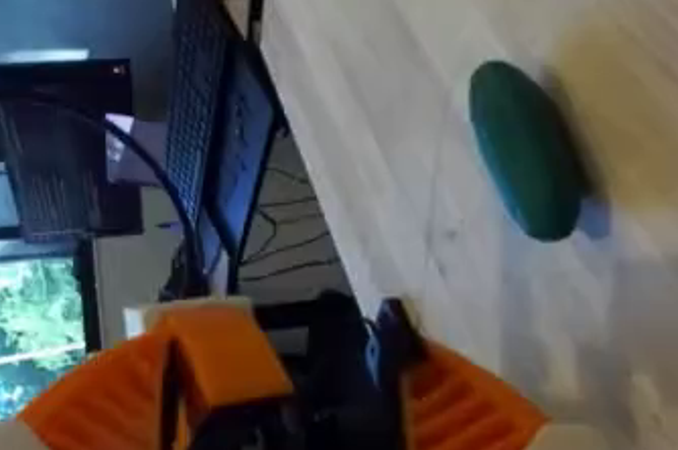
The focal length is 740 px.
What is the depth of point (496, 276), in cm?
37.8
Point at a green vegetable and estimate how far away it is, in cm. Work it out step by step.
Position in the image: (524, 144)
Opposite edges: (488, 168), (569, 127)
Apparent size = √((569 − 488)² + (168 − 127)²) = 91 px
Real size ≈ 3.6 cm
Depth = focal length × real size / apparent size = 740 × 3.6 / 91 = 29.3 cm
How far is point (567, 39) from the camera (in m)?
0.30
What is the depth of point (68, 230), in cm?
219.8
